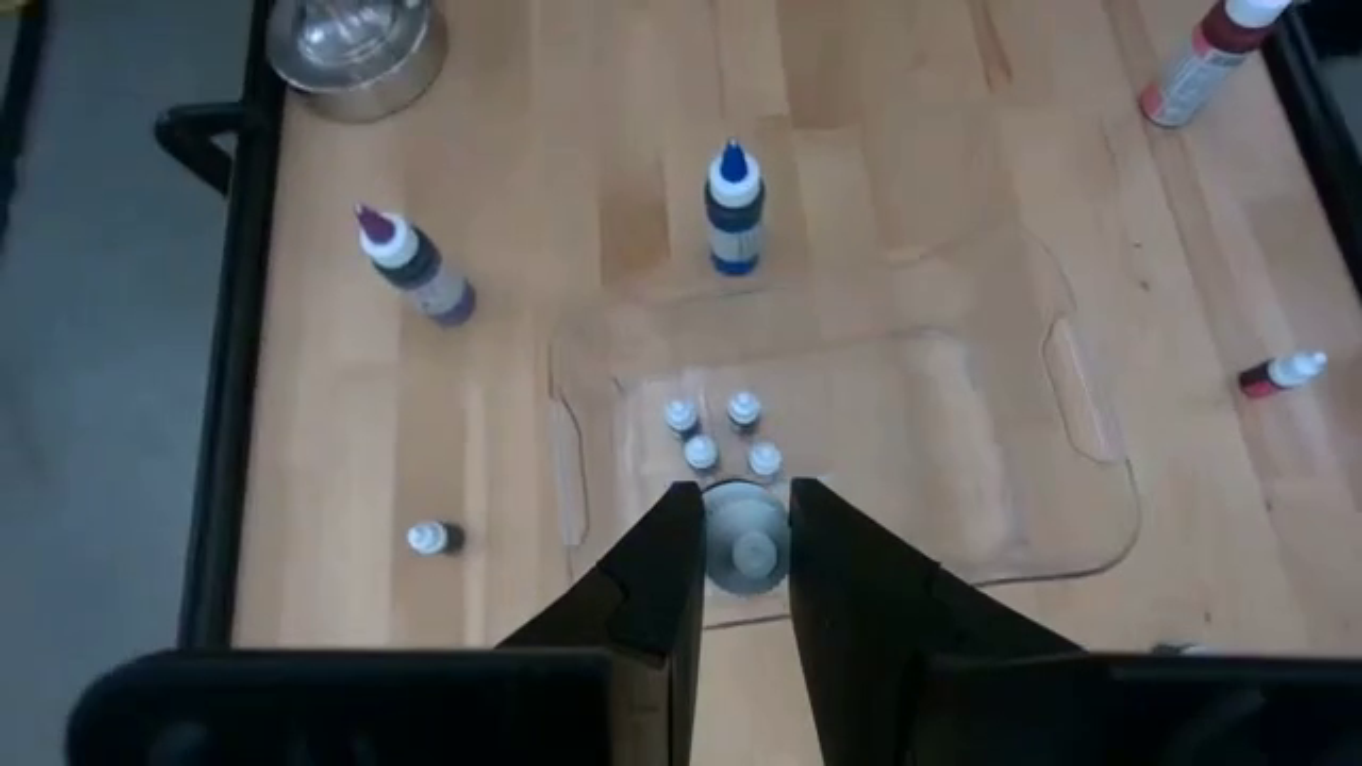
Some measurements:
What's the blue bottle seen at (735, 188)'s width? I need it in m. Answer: Around 0.032 m across.
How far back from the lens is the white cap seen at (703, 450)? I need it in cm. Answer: Roughly 39.2 cm.
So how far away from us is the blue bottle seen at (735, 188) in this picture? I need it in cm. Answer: About 37.6 cm from the camera.
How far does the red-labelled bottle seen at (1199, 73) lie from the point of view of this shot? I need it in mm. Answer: Around 428 mm.
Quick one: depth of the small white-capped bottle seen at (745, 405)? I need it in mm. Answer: Somewhere near 398 mm.
